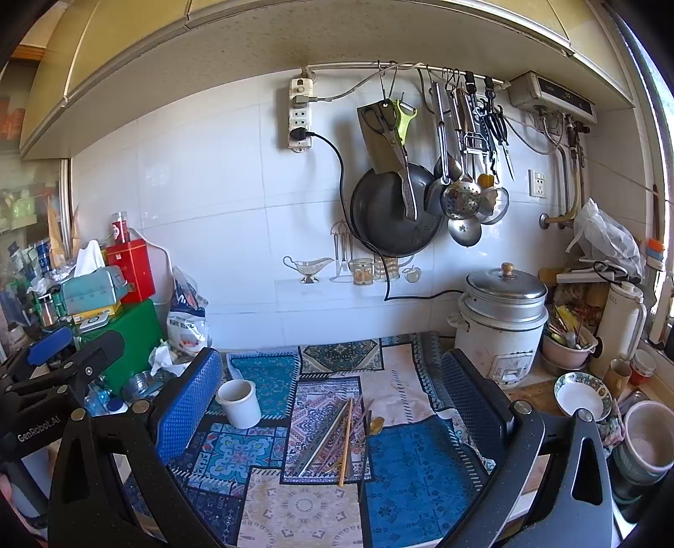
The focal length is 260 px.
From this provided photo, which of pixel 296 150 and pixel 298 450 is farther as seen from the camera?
pixel 296 150

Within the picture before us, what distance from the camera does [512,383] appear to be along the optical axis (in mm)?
488

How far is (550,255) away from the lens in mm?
649

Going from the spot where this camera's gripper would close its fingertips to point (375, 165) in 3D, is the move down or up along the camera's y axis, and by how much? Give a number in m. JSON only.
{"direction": "up", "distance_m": 0.291}

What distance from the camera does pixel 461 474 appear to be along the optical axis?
0.335 meters

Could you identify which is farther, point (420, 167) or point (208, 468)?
point (420, 167)

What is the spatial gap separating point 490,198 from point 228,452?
33.11 inches

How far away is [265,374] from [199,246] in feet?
1.372

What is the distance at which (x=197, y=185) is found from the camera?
2.054 feet

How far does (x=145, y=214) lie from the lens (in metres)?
0.649

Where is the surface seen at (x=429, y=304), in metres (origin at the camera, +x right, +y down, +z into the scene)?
(0.291, 0.076, 0.710)

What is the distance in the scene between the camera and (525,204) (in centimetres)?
60.8

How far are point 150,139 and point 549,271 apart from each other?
4.529ft

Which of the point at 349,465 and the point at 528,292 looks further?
the point at 528,292

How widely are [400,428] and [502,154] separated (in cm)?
74.8

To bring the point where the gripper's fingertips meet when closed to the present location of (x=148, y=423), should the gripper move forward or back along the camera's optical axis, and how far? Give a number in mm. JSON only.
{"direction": "back", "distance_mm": 68}

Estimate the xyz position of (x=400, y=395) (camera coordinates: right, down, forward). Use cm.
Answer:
(17.9, 29.2, 58.6)

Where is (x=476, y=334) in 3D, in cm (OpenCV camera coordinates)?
(34.1, 13.0, 52.3)

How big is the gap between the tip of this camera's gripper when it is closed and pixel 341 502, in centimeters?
39.9

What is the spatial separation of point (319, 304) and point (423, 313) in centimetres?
30.3

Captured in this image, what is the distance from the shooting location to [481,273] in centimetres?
58.5

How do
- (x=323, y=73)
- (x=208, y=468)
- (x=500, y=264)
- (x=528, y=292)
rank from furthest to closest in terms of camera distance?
(x=500, y=264) → (x=323, y=73) → (x=528, y=292) → (x=208, y=468)

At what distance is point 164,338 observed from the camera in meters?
0.742

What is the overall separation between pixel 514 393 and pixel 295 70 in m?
1.002

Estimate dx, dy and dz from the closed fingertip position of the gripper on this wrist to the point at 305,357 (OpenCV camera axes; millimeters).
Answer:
(-71, 198, 617)

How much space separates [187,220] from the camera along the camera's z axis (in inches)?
25.79

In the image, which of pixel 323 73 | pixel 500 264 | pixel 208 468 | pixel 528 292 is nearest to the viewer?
pixel 208 468
